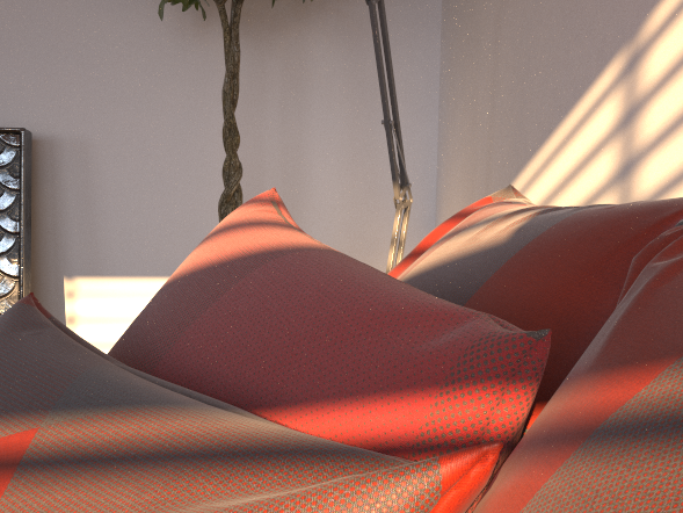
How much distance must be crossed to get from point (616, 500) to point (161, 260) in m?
2.50

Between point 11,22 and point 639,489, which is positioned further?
point 11,22

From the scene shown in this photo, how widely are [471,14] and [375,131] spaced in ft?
1.75

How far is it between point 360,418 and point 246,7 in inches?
88.5

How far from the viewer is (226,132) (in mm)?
2443

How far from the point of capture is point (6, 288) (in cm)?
261

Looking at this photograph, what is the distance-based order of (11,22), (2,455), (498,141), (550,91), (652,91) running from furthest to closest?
(11,22) → (498,141) → (550,91) → (652,91) → (2,455)

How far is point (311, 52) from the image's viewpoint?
280 centimetres

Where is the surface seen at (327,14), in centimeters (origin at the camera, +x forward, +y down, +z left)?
(279, -66, 4)

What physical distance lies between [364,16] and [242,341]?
2.10 metres

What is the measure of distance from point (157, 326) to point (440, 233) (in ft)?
1.46

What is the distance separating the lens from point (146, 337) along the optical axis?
99cm

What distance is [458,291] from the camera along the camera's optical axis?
3.03 feet

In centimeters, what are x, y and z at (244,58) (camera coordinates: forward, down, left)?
(279, -53, 26)

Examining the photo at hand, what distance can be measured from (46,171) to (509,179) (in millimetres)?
1353

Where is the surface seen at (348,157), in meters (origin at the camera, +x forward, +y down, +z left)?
(2.85, -0.27, -0.02)

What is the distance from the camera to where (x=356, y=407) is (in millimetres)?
681

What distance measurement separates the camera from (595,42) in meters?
1.51

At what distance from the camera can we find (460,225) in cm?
120

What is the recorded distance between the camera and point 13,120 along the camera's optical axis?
2.77m

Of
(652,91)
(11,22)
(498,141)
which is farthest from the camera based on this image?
(11,22)

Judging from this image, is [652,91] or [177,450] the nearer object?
[177,450]
